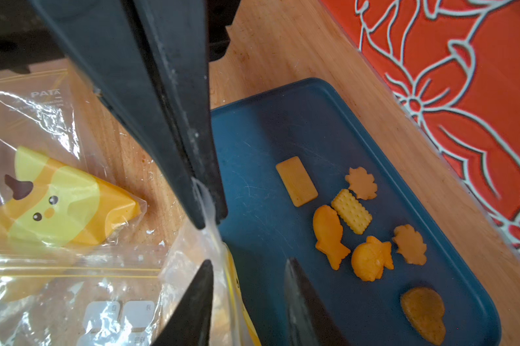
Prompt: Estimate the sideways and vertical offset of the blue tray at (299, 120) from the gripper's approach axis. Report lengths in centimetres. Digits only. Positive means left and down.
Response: -7.3, 3.2

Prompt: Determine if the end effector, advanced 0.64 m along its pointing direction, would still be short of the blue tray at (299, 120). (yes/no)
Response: no

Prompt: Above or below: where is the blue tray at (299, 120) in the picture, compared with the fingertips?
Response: above

